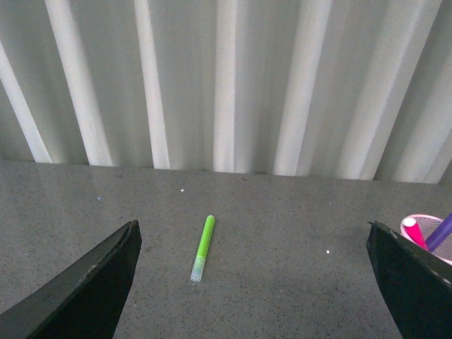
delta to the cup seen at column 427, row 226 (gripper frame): 11 inches right, 8 inches down and 9 inches forward
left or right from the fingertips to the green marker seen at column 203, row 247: left
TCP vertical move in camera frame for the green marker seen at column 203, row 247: down
